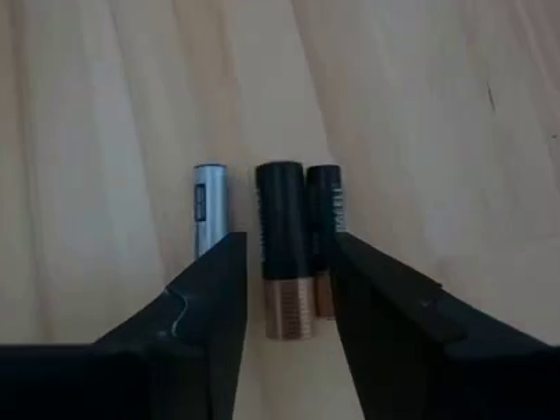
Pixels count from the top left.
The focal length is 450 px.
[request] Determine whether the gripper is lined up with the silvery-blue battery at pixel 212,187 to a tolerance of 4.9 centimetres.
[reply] Yes
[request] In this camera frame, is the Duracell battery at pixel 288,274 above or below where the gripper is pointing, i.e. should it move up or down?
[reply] Down
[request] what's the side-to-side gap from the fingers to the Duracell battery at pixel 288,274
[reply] Right: 0.2 centimetres
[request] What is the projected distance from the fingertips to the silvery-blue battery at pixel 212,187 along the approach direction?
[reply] 2.3 centimetres
